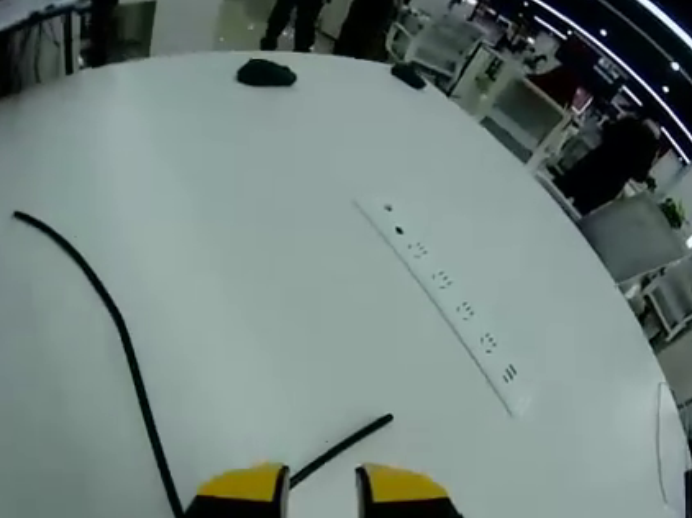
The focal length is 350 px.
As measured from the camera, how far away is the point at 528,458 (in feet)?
0.899

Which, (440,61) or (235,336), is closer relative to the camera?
(235,336)

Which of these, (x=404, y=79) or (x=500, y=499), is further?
(x=404, y=79)

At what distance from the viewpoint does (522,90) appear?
168.9 centimetres

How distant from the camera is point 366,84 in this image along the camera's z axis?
690 mm

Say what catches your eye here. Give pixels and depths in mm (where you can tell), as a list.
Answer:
- long white power strip [448,299]: 360 mm
- black cable [122,330]

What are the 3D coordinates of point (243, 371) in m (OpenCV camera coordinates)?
(-0.074, 0.079, 0.230)

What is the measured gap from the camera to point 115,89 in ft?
1.290

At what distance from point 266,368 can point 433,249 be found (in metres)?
0.247

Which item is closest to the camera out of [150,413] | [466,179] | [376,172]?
[150,413]

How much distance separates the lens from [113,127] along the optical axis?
1.113 ft

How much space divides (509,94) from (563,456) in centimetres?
205.6

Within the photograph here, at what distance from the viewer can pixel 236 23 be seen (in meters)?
3.208

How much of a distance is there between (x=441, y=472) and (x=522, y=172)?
0.734 m

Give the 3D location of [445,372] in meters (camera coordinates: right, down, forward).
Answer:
(0.093, 0.103, 0.299)

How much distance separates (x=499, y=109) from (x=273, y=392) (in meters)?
2.169

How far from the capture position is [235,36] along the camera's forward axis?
2.950 meters

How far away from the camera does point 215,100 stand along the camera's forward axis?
1.449 feet
